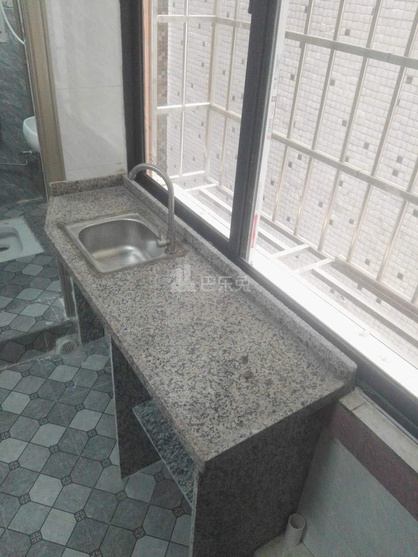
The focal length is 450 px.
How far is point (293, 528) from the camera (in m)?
1.402
